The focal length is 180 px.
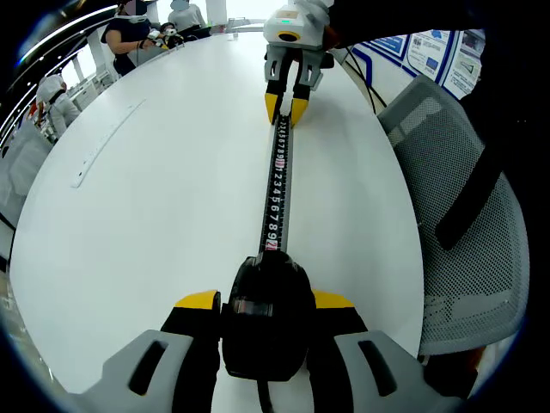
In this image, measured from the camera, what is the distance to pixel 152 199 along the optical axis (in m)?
0.201

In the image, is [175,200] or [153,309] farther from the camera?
[175,200]

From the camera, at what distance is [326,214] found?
199 millimetres

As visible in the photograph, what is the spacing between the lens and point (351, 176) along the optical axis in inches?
8.95

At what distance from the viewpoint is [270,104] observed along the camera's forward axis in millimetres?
240

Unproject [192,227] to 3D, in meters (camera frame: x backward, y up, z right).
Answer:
(-0.186, -0.019, -0.087)

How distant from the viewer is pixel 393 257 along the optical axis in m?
0.176

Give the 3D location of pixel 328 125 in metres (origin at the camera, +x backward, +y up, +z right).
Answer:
(-0.280, 0.148, 0.100)

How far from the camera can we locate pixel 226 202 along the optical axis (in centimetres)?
20.2

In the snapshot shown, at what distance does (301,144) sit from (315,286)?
0.192 m

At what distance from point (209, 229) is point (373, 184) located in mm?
219

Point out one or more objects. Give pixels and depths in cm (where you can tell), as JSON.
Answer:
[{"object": "blade", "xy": [278, 181], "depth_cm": 21.1}, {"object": "black case", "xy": [265, 335]}, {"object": "mesh chair", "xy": [464, 224]}]

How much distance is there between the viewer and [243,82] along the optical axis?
1.194 feet

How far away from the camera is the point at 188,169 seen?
22.4 centimetres

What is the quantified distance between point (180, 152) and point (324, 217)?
0.728 ft

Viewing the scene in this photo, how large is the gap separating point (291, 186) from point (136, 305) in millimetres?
232

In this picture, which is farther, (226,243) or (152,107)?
(152,107)

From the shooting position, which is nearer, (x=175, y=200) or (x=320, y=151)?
(x=175, y=200)
